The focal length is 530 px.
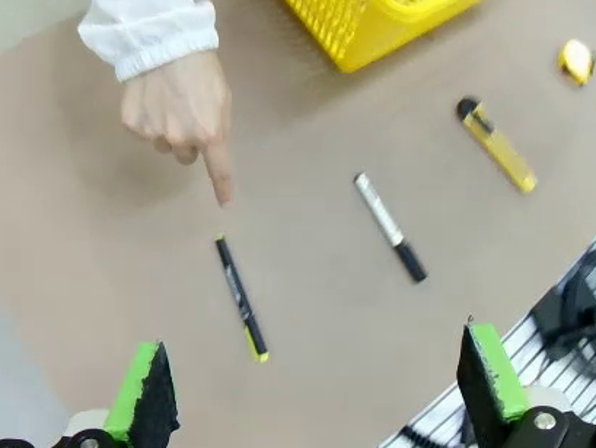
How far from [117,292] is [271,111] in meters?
0.257

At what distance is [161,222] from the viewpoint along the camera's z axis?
0.524 metres

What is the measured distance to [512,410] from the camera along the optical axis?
0.103 meters

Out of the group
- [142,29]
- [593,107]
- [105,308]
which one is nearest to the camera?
[142,29]

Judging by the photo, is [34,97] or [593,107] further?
[593,107]

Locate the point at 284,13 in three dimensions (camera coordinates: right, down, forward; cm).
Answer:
(-1.5, -25.6, 61.2)

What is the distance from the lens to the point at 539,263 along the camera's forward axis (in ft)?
2.030

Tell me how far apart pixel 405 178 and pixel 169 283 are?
288 millimetres

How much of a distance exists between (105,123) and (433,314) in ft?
1.359

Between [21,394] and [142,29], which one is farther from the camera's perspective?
[21,394]

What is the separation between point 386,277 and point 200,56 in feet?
1.005

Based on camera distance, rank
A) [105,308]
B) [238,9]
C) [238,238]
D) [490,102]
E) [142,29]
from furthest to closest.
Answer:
[490,102] > [238,9] > [238,238] > [105,308] > [142,29]

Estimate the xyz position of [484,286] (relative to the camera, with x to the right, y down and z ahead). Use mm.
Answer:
(219, 76, 593)

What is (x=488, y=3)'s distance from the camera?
2.293 ft

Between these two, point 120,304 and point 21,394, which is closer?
point 120,304

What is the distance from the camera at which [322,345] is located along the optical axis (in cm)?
53.7

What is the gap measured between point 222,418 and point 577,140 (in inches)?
23.37

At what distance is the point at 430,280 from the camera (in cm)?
57.9

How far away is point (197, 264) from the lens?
1.719 ft

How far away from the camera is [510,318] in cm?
59.3

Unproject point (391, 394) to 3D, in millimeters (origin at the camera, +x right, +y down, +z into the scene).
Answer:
(100, 183, 542)

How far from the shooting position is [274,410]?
1.678ft

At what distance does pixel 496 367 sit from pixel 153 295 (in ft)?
1.428
